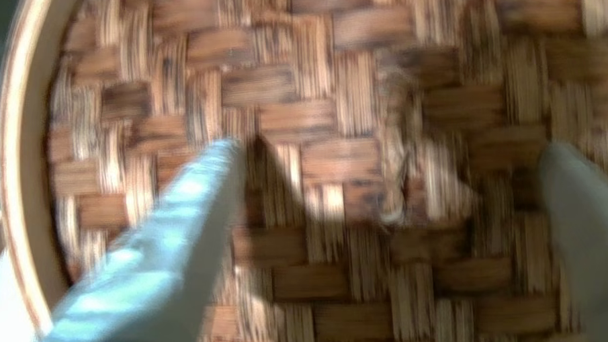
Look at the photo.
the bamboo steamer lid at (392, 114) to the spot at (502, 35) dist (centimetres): 4.3
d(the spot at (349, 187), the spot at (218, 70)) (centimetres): 6.1
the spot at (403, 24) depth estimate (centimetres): 13.7
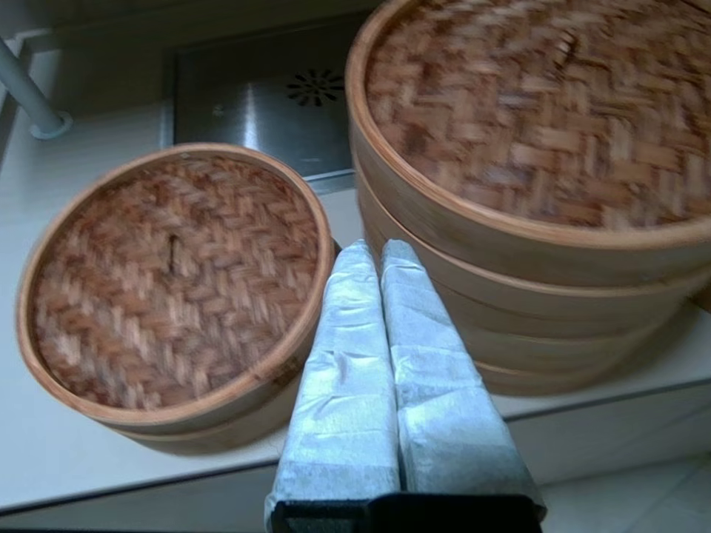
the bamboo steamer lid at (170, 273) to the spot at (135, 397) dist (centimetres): 10.4
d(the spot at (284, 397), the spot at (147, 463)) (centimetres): 13.8
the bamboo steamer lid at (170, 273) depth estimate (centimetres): 39.6
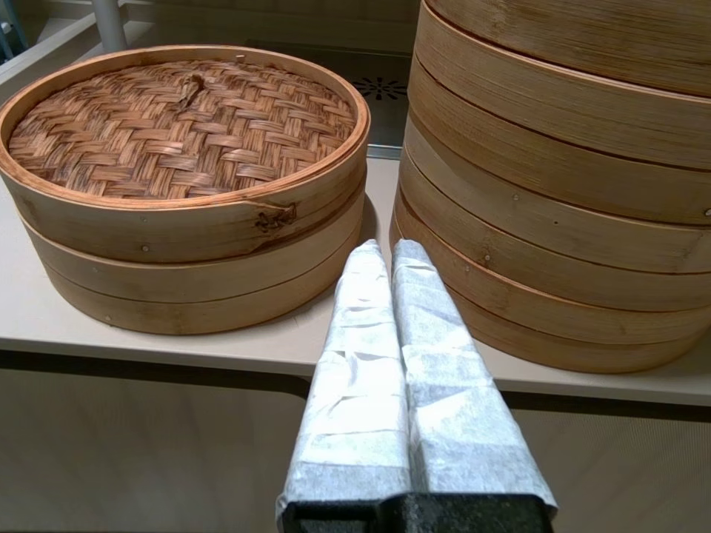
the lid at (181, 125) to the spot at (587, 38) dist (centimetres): 26.2
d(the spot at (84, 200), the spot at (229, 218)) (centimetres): 8.0
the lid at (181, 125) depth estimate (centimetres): 34.0
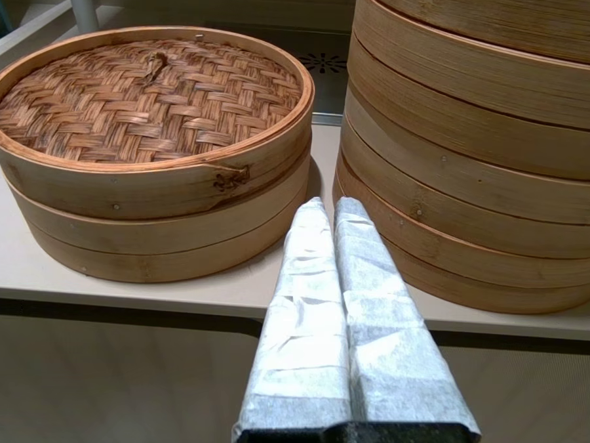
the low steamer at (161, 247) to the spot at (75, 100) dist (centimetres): 14.8
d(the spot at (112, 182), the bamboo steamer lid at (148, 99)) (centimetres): 10.8
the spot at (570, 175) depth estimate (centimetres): 23.7
